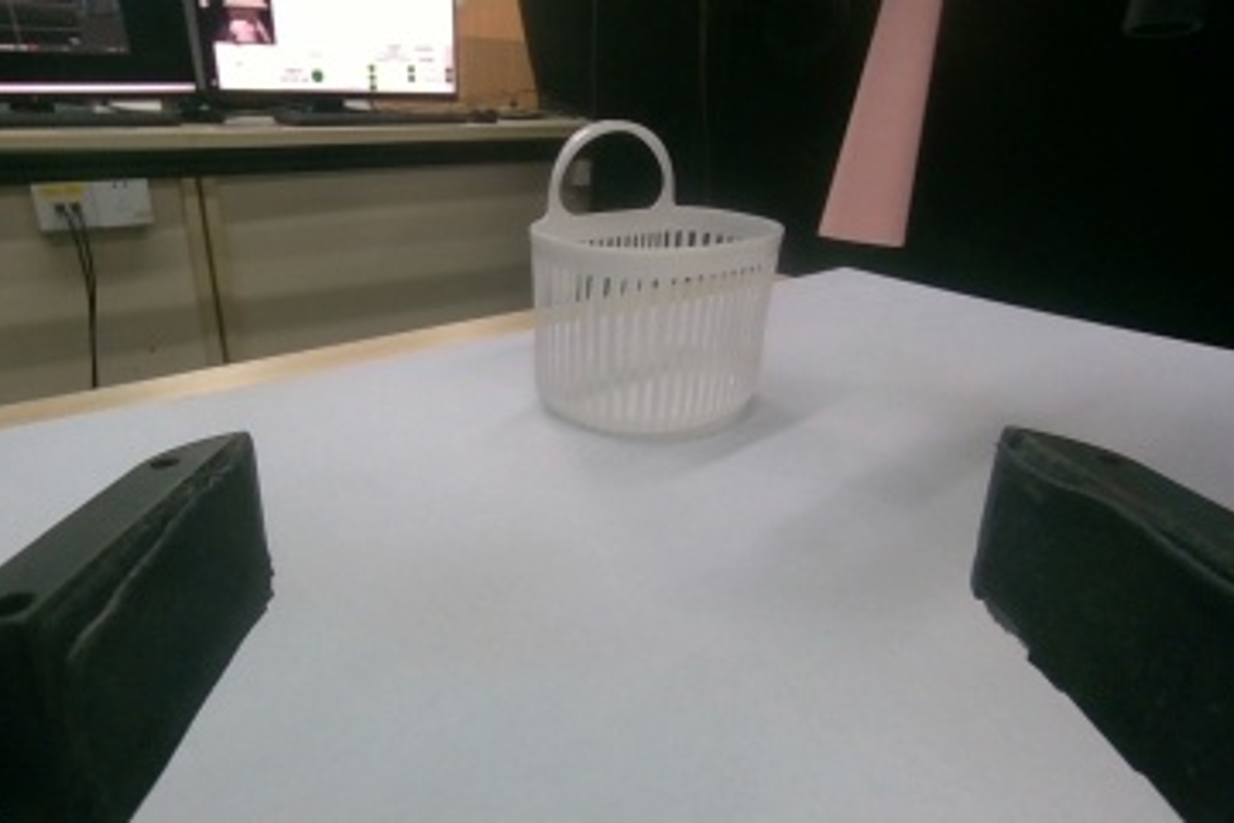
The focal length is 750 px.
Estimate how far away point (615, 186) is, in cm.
151.6
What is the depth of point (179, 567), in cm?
7.1
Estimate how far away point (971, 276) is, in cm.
112.8
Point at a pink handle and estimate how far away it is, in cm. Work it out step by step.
Location: (886, 118)
Opposite edges: (851, 114), (919, 125)
Span in pixels = √((919 − 851)² + (125 − 114)²) = 69 px
True span ≈ 2.4 cm
Depth = focal length × true span / span in pixels = 750 × 2.4 / 69 = 26.1 cm
